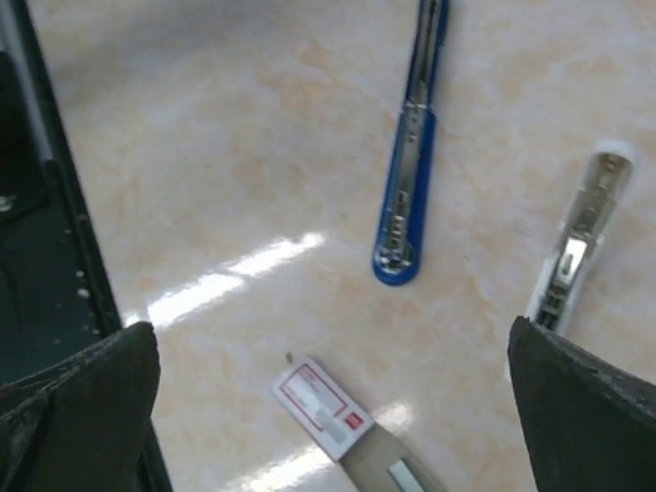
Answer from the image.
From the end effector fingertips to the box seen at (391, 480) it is 28 cm.
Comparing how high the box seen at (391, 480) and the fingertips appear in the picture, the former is lower.
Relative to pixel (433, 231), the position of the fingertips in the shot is lower.
